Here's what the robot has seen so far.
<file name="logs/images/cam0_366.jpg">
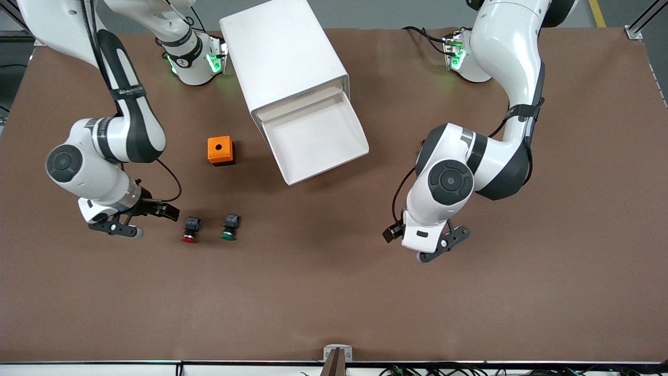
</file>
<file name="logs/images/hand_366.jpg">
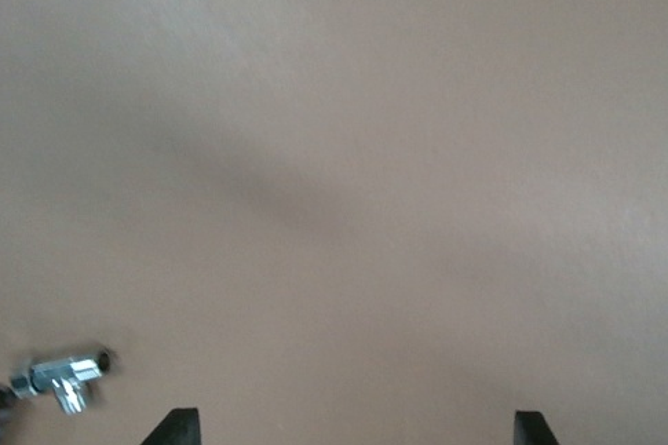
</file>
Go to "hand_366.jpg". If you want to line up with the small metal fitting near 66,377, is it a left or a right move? left
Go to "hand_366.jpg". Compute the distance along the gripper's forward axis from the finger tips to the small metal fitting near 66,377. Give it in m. 0.181 metres
